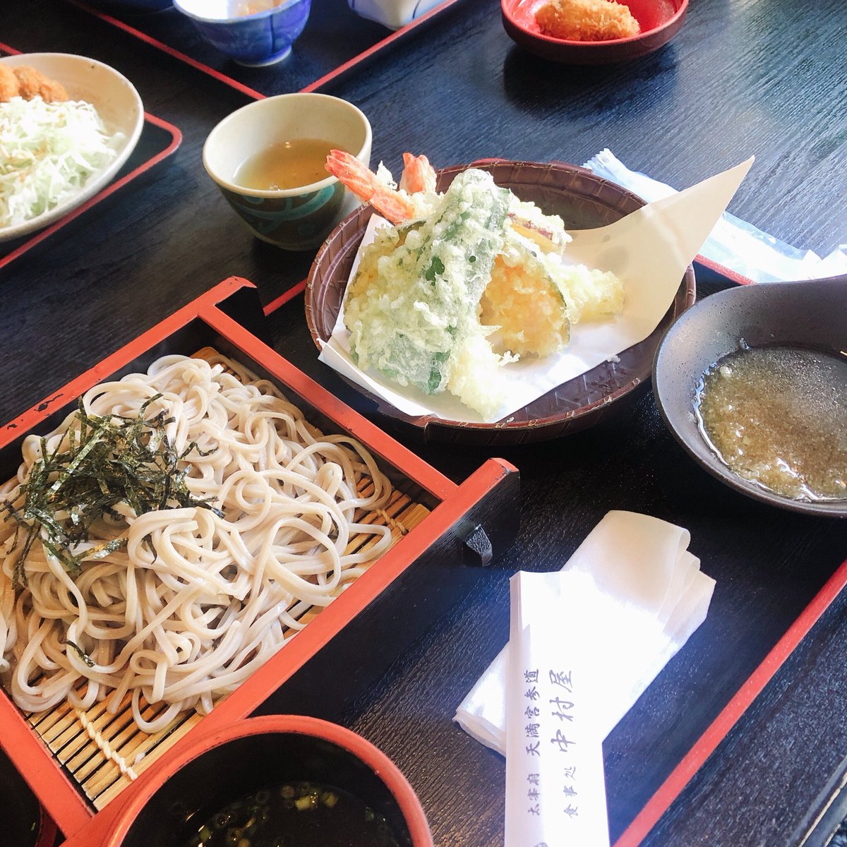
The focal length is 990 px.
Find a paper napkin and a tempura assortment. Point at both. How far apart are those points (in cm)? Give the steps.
Paper napkin: pixel (622, 615), depth ≈ 39.4 cm
Tempura assortment: pixel (461, 283), depth ≈ 46.0 cm
Offset in the image plane ≈ 15.4 cm
Depth offset = 46.0 - 39.4 = 6.6 cm
Straight-line distance = sqrt(offset in the image plane^2 + depth offset^2) = sqrt(15.4^2 + 6.6^2) = 16.8 cm
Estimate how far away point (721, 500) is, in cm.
44.0
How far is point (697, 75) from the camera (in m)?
0.66
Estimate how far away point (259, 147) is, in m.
0.56
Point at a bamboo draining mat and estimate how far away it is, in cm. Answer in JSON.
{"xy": [119, 737], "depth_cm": 37.9}
